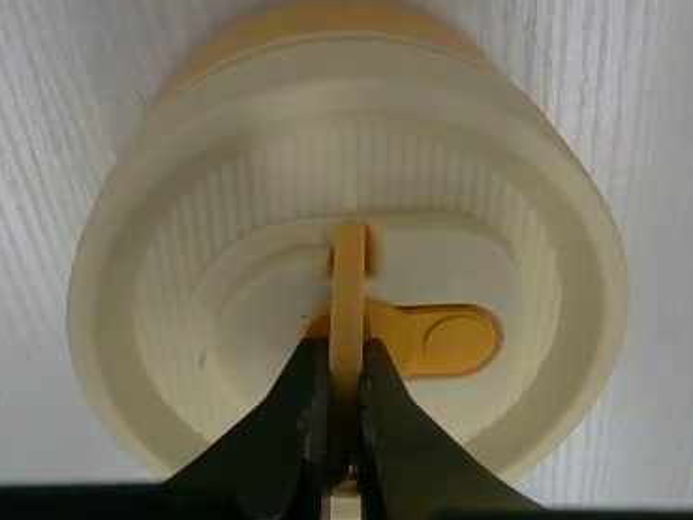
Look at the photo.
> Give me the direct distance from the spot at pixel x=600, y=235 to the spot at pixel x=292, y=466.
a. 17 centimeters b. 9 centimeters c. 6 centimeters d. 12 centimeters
b
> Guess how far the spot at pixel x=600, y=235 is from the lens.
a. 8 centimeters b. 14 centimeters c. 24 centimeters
b
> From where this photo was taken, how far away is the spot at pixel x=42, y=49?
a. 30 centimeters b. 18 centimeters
b
